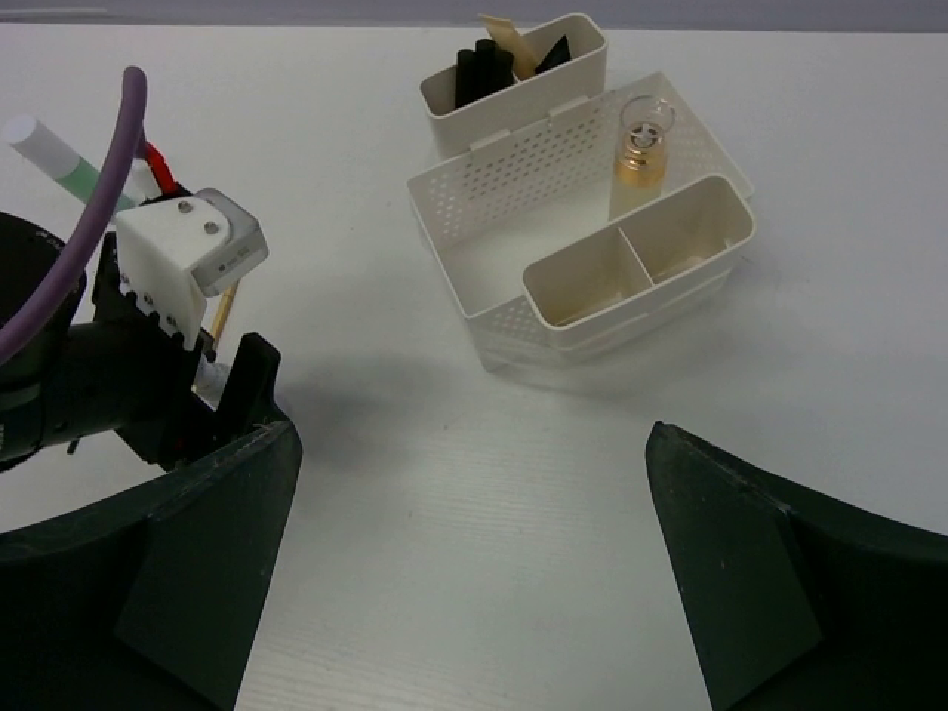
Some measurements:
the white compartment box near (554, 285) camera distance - 35.1 centimeters
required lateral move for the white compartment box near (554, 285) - right
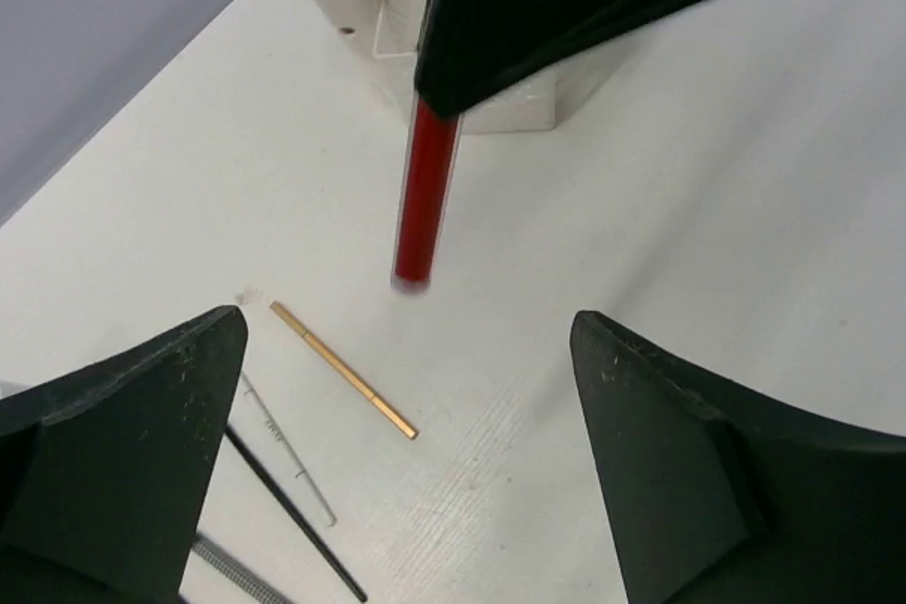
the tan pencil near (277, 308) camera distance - 45.0 centimeters
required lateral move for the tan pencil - left
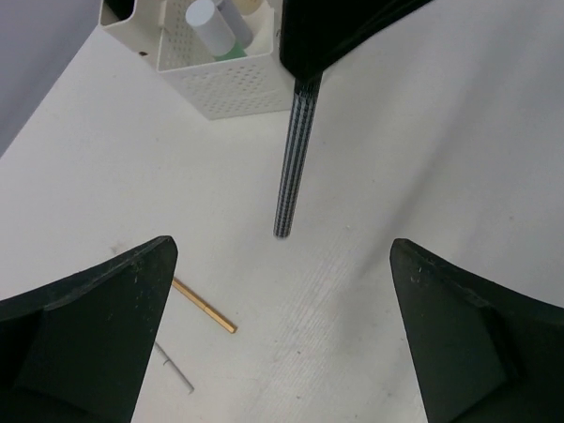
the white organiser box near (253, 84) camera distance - 36.8 centimeters
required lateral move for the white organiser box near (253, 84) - left
